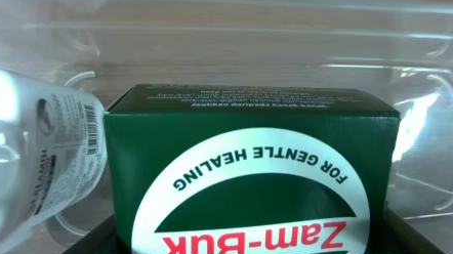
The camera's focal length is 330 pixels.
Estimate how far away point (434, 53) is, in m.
0.256
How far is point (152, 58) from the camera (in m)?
0.217
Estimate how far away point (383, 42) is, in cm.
24.9
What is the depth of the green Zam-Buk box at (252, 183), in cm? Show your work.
Physical span ≈ 6.1 cm
Edges: (113, 182), (387, 185)
Span in the image = √((387 - 113)² + (185 - 182)²) = 274 px
Depth = focal length · physical span / span in the image = 330 · 6.1 / 274 = 7.3 cm
